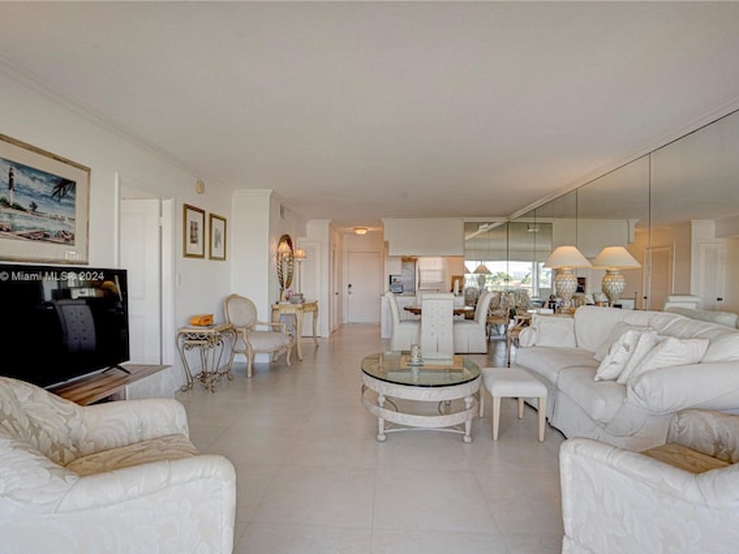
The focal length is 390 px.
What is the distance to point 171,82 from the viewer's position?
2369 millimetres

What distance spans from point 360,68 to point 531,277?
537 centimetres

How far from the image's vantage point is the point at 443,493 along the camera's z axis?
2161 millimetres

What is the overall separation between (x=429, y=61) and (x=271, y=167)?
255cm

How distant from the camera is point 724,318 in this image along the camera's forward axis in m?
2.88

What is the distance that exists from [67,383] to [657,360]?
371 centimetres

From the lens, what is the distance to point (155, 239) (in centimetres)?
392

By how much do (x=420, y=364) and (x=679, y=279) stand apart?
7.83 ft

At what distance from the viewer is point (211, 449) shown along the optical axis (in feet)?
8.73

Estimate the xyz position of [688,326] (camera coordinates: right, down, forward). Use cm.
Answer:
(223, 35, 279)

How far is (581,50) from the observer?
208 cm

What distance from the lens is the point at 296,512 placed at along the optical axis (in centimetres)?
195

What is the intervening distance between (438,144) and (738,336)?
2463 millimetres

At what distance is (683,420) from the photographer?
6.14 feet

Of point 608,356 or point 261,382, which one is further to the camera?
point 261,382

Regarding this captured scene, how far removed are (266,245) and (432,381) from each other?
345 centimetres

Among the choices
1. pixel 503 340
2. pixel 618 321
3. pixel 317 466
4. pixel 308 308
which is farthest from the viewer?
pixel 503 340

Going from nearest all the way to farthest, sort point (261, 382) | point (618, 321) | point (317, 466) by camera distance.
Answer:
point (317, 466), point (618, 321), point (261, 382)

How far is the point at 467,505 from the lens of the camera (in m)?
2.06

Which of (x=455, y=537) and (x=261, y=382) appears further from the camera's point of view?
(x=261, y=382)

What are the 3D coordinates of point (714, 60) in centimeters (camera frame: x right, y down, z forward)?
(191, -120, 222)

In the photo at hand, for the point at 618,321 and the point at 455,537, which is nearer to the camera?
the point at 455,537

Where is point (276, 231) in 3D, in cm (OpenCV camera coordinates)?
(-144, -70, 589)
